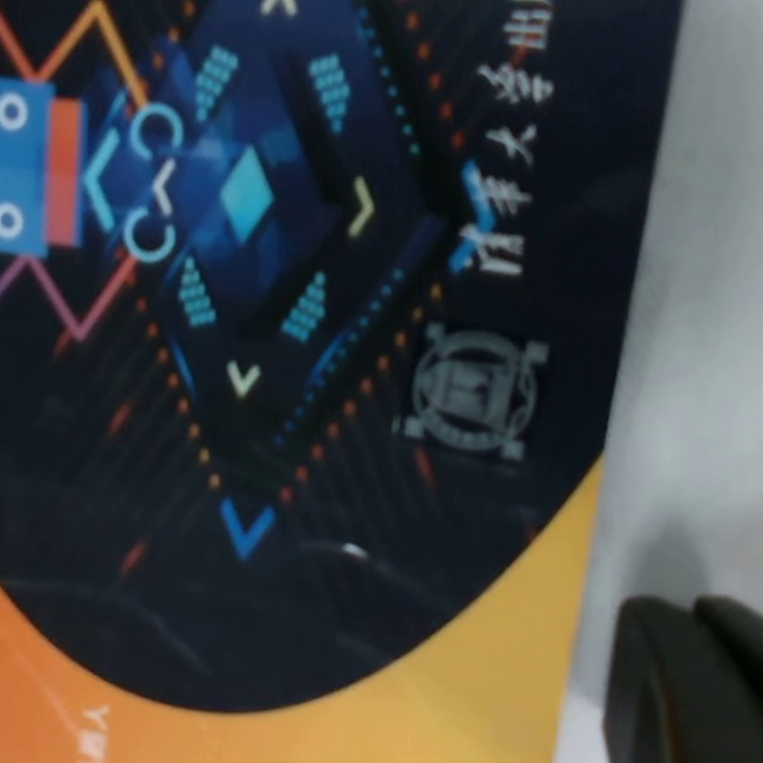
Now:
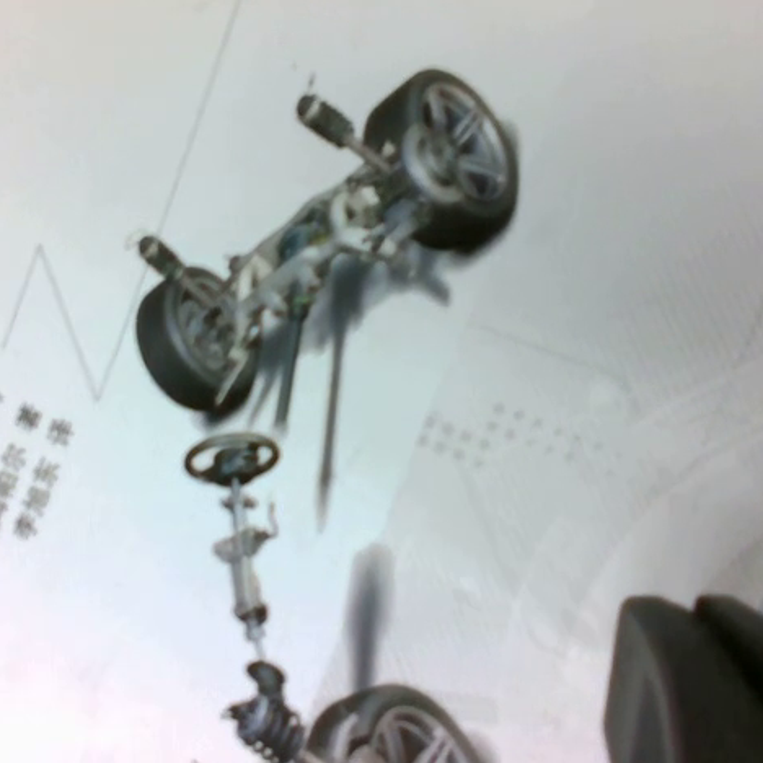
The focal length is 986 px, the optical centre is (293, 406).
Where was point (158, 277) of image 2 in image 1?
out of view
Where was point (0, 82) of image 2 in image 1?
out of view
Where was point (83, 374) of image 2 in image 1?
out of view
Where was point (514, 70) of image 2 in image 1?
out of view
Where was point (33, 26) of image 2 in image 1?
out of view
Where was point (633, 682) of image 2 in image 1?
on the gripper
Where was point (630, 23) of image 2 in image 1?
out of view
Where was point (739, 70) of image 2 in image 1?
out of view
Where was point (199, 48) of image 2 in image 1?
out of view
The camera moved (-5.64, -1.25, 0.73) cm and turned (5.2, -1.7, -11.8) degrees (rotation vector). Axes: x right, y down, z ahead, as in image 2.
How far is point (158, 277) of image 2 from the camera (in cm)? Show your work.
In image 1: out of view, so can't triangulate
Depth: about 15.5 cm
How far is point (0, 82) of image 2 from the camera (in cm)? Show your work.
In image 1: out of view, so can't triangulate
Depth: about 16.5 cm
